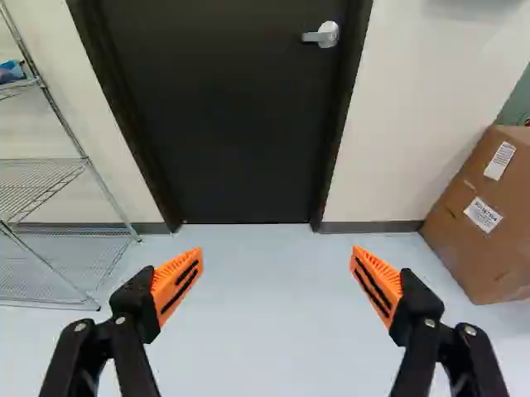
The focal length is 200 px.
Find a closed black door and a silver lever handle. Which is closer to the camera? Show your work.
Closed black door: pixel (224, 124), depth ≈ 94.6 cm
Silver lever handle: pixel (323, 35), depth ≈ 69.1 cm
Comparison: 69.1 < 94.6
Answer: silver lever handle
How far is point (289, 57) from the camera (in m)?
0.775
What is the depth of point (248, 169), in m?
1.106
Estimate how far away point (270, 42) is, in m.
0.745
